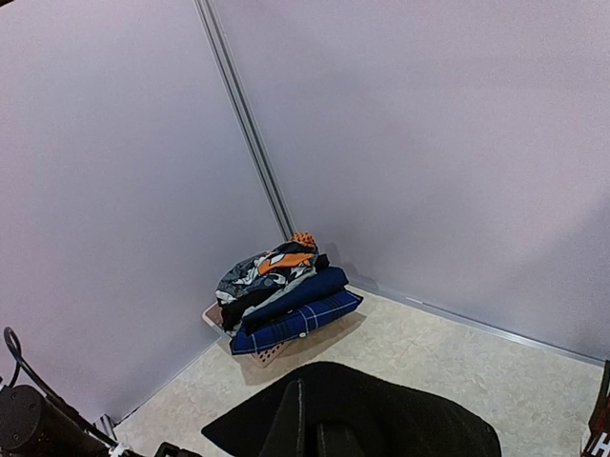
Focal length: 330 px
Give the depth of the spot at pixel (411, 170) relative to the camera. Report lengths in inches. around 21.5 inches
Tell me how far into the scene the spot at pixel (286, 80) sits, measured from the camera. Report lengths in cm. around 62.5 centimeters
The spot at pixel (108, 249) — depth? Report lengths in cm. around 60.9 centimeters
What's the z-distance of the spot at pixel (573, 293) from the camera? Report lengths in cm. around 41.2 centimeters
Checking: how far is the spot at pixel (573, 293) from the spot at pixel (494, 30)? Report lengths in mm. around 431 millimeters
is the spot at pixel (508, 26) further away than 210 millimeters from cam yes
